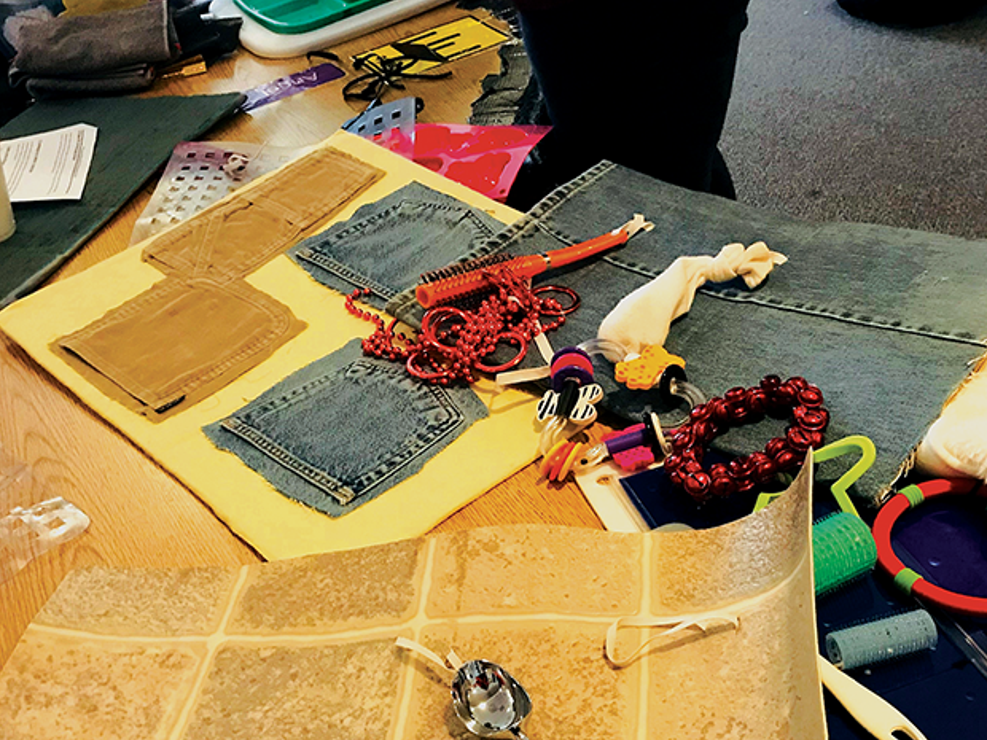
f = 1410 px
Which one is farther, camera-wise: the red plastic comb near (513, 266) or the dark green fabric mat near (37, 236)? The dark green fabric mat
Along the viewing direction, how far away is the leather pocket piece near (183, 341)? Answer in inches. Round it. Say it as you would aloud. Thirty-nine inches
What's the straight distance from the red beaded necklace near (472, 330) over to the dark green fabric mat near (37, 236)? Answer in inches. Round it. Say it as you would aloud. Sixteen inches
